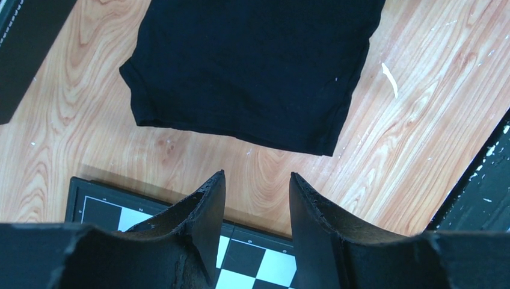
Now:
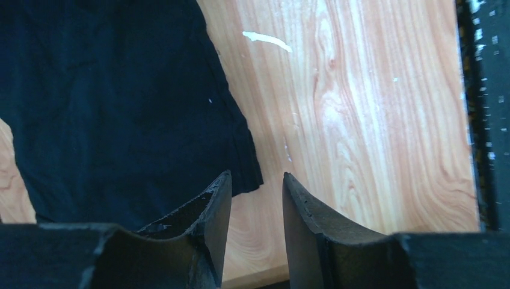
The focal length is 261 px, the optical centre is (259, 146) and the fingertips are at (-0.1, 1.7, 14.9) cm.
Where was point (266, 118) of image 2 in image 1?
[349, 122]
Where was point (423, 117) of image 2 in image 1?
[424, 189]
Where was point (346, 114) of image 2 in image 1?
[391, 156]
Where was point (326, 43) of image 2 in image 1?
[416, 110]
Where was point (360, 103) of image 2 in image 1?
[403, 156]
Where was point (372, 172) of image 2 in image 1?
[375, 199]
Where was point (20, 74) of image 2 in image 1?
out of view
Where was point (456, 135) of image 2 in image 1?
[429, 211]
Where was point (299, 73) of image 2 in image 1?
[389, 113]
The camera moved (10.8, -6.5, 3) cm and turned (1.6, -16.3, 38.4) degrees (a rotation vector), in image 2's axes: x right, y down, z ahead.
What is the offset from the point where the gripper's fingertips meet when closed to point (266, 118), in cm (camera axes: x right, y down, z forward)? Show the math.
Same point in image 1: (349, 122)
Lens distortion: small
With the camera's turn undone = (349, 122) rotated by (-1.6, 16.3, -38.4) degrees = (398, 43)
Parallax in x = 398 − 266 = 132 px
Pixels from centre = 398 − 259 = 139 px
Depth = (focal length × move right − pixels from centre × move ahead) ÷ parallax = (261 × 10.8 − 139 × 3) ÷ 132 = (2818.8 − 417) ÷ 132 = 2401.8 ÷ 132 = 18.2 cm
Right of the camera = (x − centre x) × depth ÷ focal length = (266 − 259) × 18.2 ÷ 261 = 0.5 cm
Down from the camera = (y − centre y) × depth ÷ focal length = (118 − 146) × 18.2 ÷ 261 = -2.0 cm
Offset = (right, down, depth) − fingertips = (0.5, -2.0, 18.2) − (-0.1, 1.7, 14.9) = (0.6, -3.7, 3.3) cm
Between the fingers? no
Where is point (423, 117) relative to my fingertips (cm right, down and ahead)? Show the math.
Same point in image 1: (424, 189)
Lens distortion: small
With the camera's turn undone = (424, 189) rotated by (-1.6, 16.3, -38.4) degrees = (539, 37)
Parallax in x = 539 − 423 = 116 px
Pixels from centre = 539 − 259 = 280 px
Depth = (focal length × move right − pixels from centre × move ahead) ÷ parallax = (261 × 10.8 − 280 × 3) ÷ 116 = (2818.8 − 840) ÷ 116 = 1978.8 ÷ 116 = 17.1 cm
Right of the camera ≈ 10.9 cm
Down from the camera ≈ -2.0 cm
Offset = (right, down, depth) − fingertips = (10.9, -2.0, 17.1) − (-0.1, 1.7, 14.9) = (11.0, -3.7, 2.2) cm
Between the fingers? no
